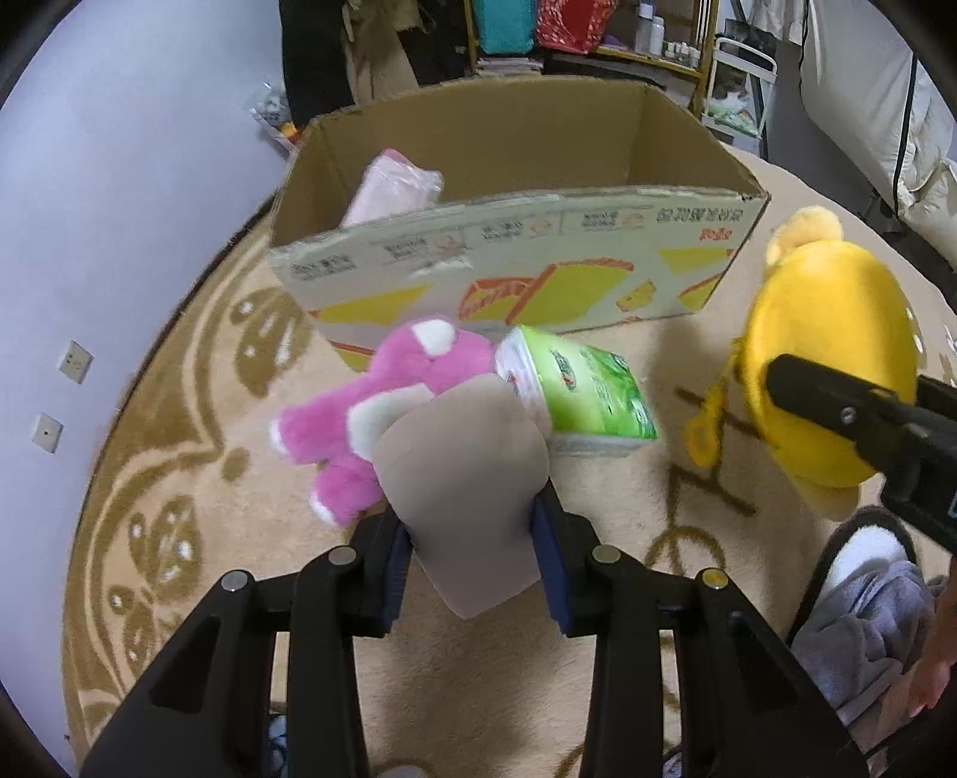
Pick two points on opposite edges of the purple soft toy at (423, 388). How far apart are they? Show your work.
Physical size ≈ 9.2 cm
Edge pixels: (325, 460), (490, 341)
Apparent size = √((490 − 325)² + (460 − 341)²) = 203 px
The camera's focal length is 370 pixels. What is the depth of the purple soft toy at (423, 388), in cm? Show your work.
Distance = focal length × physical size / apparent size = 370 × 9.2 / 203 = 16.8 cm
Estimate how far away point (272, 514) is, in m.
0.18
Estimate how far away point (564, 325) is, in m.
0.21
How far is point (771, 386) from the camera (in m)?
0.09
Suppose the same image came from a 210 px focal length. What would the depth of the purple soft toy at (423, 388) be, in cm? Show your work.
Distance = focal length × physical size / apparent size = 210 × 9.2 / 203 = 9.5 cm
